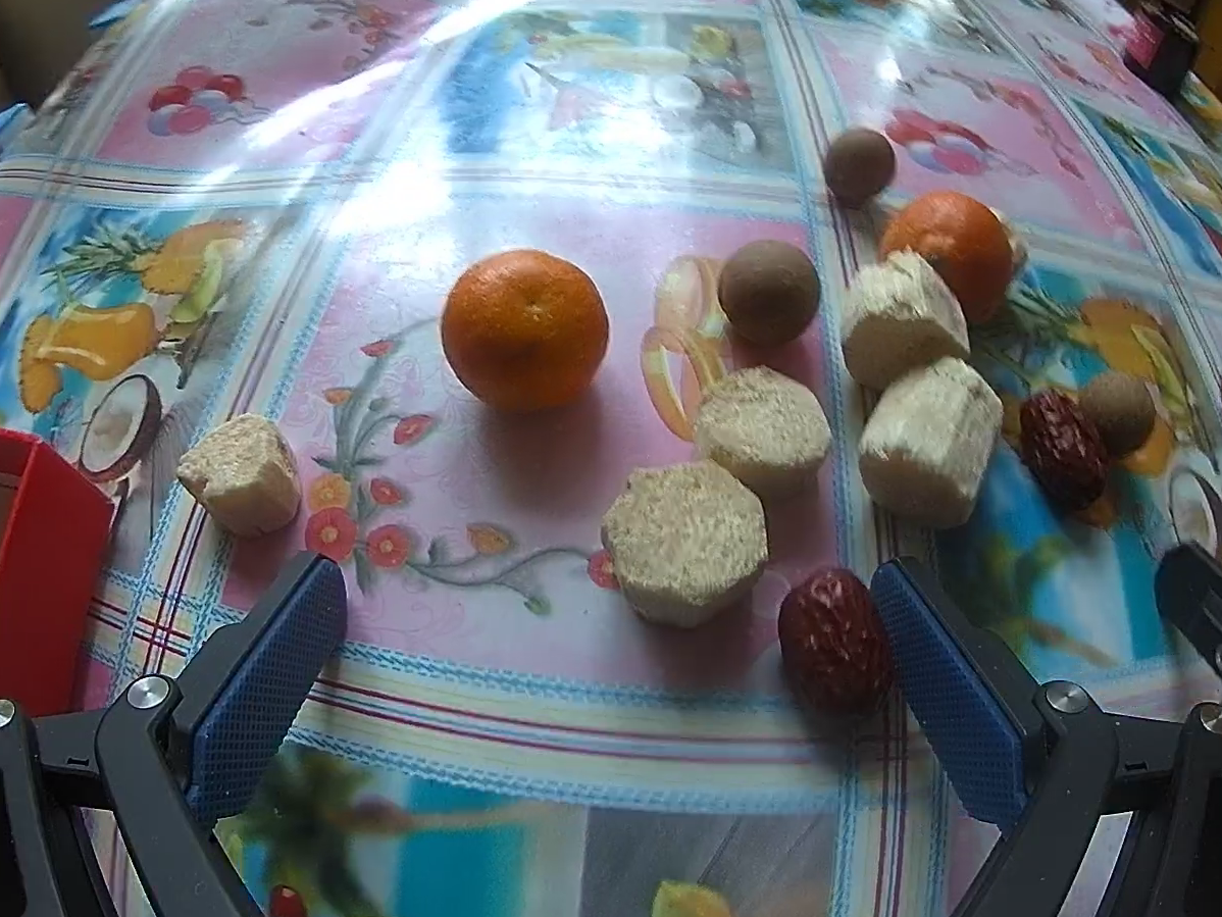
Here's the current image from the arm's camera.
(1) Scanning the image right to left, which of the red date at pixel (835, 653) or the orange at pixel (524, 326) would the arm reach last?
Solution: the orange
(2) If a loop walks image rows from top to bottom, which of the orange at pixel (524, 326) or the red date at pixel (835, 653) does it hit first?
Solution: the orange
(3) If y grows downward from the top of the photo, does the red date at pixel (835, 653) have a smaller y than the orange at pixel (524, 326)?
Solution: no
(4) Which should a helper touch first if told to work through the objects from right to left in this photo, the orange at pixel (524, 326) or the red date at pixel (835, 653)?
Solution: the red date
